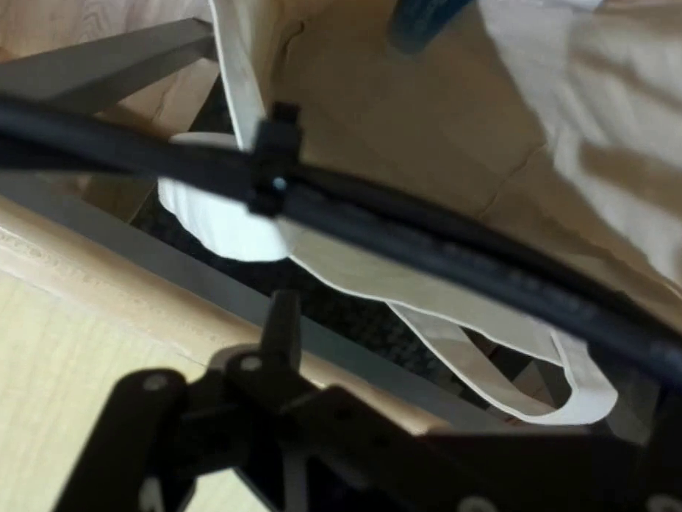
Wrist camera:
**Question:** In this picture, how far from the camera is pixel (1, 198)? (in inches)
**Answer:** Around 11.0 inches.

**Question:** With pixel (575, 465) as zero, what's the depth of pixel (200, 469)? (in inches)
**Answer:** Around 1.0 inches.

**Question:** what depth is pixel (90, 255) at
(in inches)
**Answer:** Around 11.6 inches.

